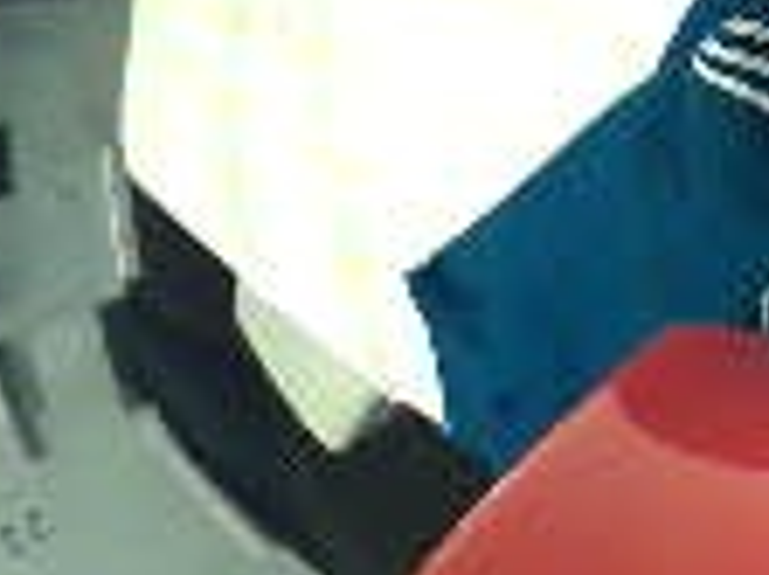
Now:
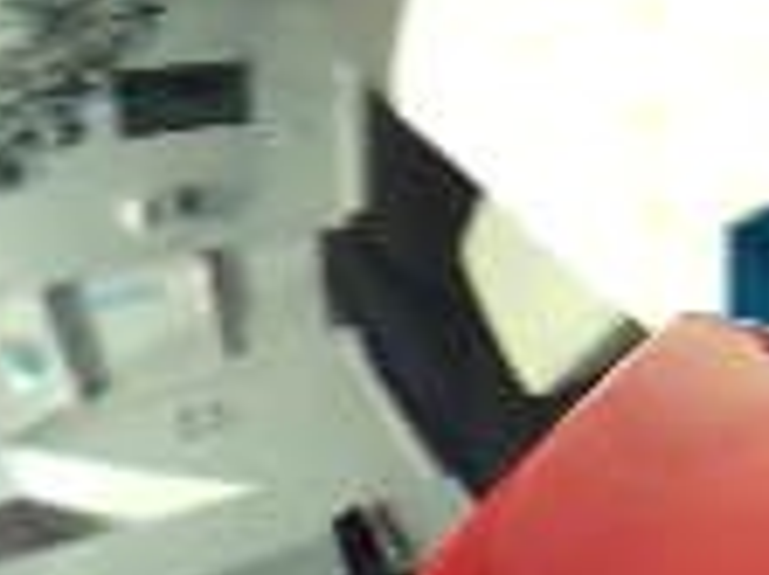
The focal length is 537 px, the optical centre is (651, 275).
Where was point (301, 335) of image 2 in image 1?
[99, 424]
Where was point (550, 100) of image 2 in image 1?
[251, 153]
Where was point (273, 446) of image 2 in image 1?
[97, 551]
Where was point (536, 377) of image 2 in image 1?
[330, 436]
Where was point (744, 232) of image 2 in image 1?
[419, 278]
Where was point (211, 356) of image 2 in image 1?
[16, 462]
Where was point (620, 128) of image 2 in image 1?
[311, 177]
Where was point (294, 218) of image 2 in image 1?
[70, 295]
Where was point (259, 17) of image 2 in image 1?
[13, 77]
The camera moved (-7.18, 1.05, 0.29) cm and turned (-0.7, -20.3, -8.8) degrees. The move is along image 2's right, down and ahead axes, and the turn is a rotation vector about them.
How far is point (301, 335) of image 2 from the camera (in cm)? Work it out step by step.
In image 1: (99, 424)
Lens distortion: too large to triangulate
Depth by eye ~ 321.7 cm
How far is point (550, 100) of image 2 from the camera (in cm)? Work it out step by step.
In image 1: (251, 153)
Lens distortion: too large to triangulate
Depth by eye ~ 44.3 cm
